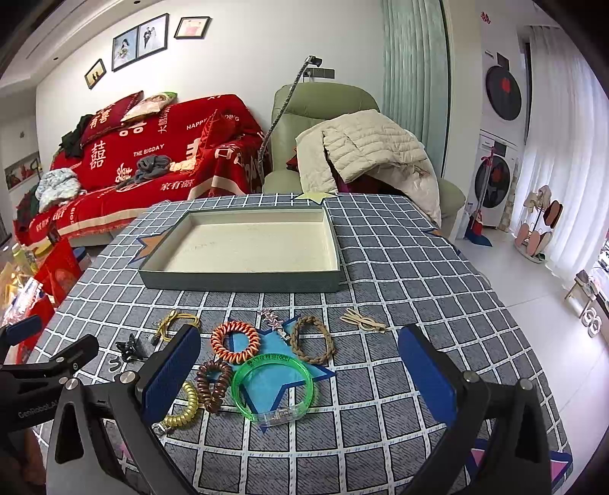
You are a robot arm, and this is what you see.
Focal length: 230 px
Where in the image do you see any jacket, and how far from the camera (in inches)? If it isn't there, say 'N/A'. (x=362, y=152), 28 inches
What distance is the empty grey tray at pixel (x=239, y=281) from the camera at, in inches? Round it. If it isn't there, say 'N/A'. 12 inches
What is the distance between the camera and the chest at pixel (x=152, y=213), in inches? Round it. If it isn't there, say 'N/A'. N/A
